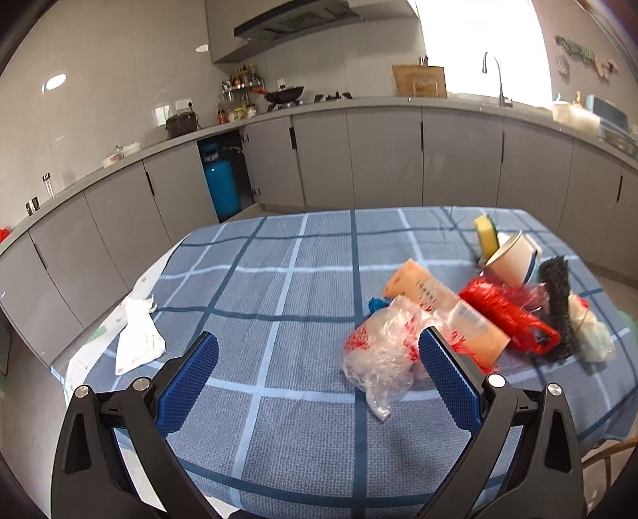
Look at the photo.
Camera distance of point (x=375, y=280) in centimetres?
34.9
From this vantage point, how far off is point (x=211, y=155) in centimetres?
163.8
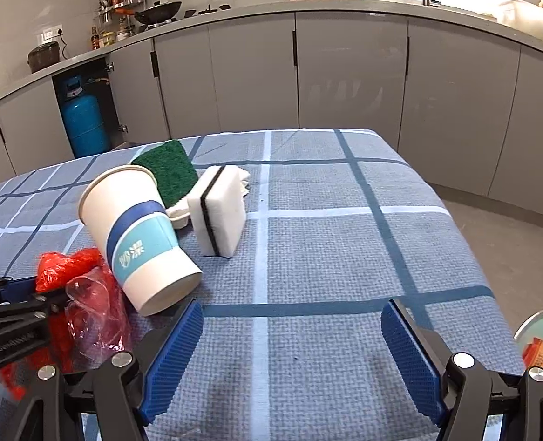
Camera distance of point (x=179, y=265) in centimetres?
16.2
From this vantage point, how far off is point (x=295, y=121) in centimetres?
118.8
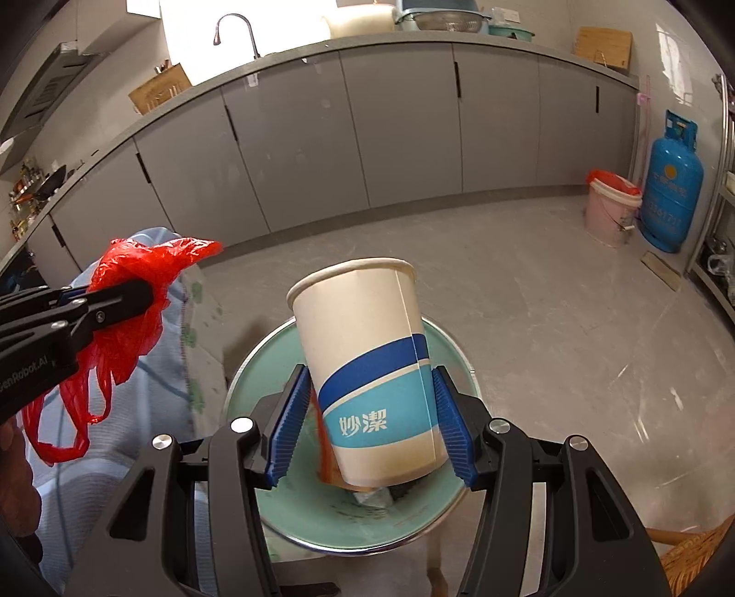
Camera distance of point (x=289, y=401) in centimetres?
9.2
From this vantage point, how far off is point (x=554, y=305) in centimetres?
71.9
